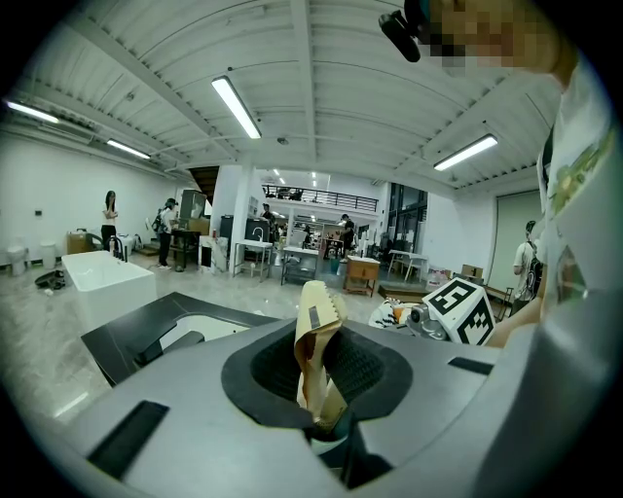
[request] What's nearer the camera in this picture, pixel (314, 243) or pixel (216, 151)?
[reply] pixel (216, 151)
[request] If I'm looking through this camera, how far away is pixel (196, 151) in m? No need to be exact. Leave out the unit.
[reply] 2.9
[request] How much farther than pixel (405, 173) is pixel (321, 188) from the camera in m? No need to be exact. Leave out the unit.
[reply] 2.4
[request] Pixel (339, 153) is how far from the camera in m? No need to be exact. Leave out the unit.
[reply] 3.0
